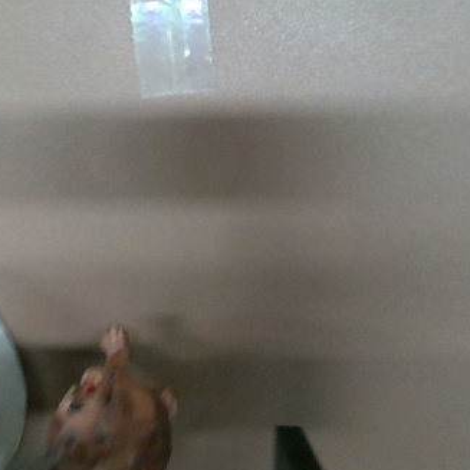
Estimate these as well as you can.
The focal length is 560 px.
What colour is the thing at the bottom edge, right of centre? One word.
Black
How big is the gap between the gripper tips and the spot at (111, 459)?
The gap from the gripper tips to the spot at (111, 459) is around 0.021 m.
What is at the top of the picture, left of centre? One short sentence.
It is a shiny, clear strip that looks like tape.
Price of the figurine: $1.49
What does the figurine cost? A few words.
It costs $1.49
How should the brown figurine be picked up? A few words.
Gently, around its body
